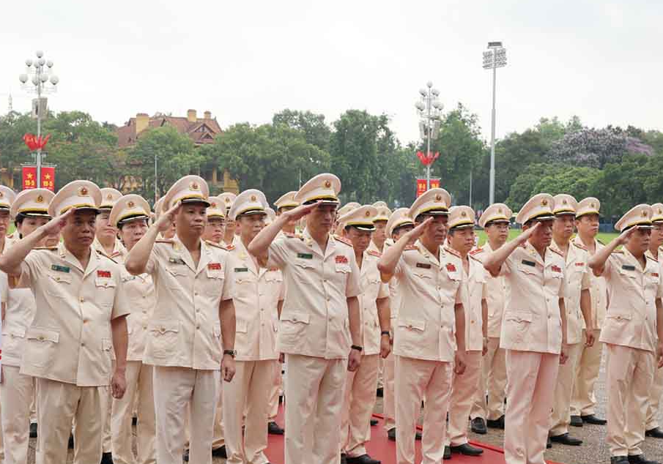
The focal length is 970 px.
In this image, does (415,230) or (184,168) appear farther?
(184,168)

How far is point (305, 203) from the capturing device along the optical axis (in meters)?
6.40

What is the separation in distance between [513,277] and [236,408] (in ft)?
7.53

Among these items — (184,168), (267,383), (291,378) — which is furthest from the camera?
(184,168)

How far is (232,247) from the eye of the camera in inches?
318

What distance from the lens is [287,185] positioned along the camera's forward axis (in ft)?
228

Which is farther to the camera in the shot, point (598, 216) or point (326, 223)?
point (598, 216)

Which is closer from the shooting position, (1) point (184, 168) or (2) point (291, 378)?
(2) point (291, 378)

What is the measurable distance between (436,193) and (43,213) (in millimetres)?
2659

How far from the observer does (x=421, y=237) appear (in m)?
6.96

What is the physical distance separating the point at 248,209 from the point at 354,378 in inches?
64.4

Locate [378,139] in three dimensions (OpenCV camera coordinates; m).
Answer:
(3.68, -7.27, 76.57)

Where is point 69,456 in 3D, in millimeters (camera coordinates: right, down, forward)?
(-2054, 1763, 7582)

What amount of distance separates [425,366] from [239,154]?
60752mm

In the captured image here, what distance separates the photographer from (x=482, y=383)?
9368 mm

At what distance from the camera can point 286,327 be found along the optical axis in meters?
6.31

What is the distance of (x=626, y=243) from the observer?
7.85 m

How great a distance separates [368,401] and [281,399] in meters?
2.56

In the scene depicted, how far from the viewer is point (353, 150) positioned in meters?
74.3

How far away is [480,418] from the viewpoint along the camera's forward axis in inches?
360

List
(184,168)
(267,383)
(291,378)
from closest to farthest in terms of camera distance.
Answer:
1. (291,378)
2. (267,383)
3. (184,168)

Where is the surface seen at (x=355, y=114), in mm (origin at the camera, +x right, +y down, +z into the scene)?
(1823, -8886, 73754)

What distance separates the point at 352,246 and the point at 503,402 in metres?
3.22
